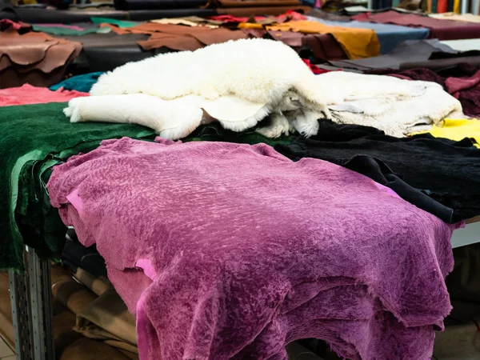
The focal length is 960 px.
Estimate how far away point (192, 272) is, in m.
2.405
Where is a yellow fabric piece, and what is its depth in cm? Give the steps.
Pixel: (341, 34)
Endpoints: (266, 26), (379, 47)
Apparent span = √((379 − 266)² + (47 − 26)²) = 115 px
Physical span ≈ 58.0 cm
Distance = focal length × physical span ÷ apparent span = 960 × 58.0 ÷ 115 = 484.2 cm
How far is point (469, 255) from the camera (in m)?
3.262
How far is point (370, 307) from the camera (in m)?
2.520
